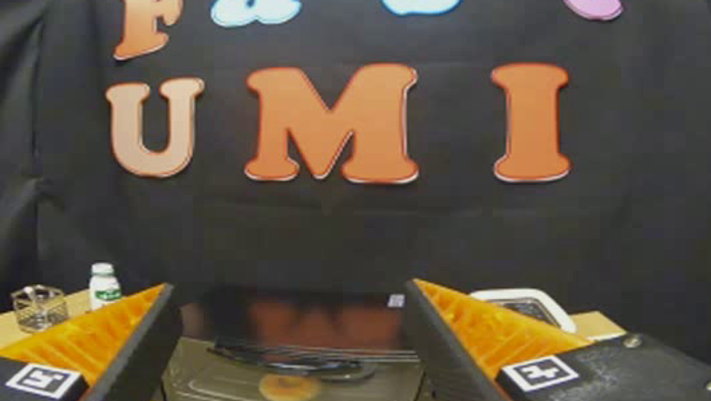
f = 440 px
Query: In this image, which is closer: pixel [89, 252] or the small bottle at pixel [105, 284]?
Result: The small bottle at pixel [105, 284]
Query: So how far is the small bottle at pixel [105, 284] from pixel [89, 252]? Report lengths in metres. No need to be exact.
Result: Roughly 0.55 m
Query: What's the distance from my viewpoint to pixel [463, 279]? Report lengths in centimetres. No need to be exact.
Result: Roughly 95 cm
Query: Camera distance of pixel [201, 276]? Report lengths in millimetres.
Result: Roughly 1050 mm
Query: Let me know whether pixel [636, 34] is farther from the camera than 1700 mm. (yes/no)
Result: No
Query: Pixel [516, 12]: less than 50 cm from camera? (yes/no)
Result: No
